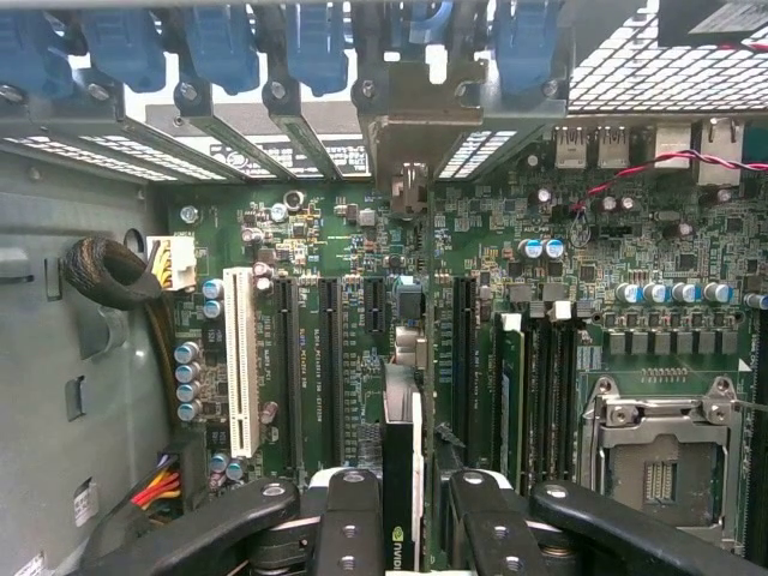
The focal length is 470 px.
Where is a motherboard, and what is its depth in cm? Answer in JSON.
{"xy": [577, 345], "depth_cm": 21.9}
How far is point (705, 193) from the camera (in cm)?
21.2
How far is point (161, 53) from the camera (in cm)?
9.9
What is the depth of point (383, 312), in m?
0.218
